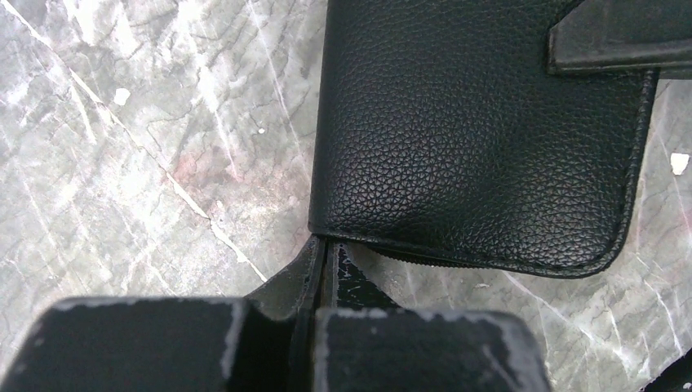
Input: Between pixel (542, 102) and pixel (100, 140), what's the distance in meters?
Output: 0.170
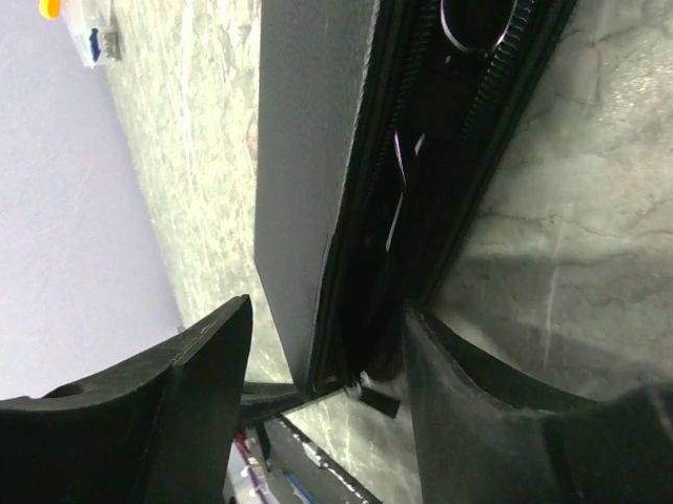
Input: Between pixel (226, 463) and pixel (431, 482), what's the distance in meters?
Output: 0.053
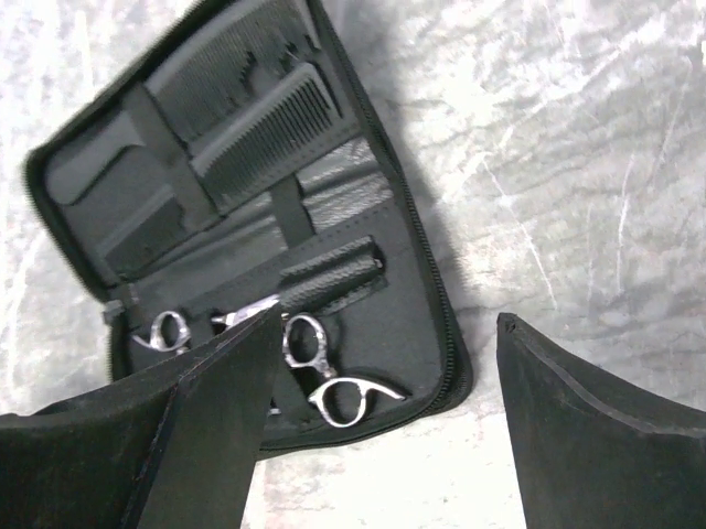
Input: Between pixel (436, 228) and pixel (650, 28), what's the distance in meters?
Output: 0.107
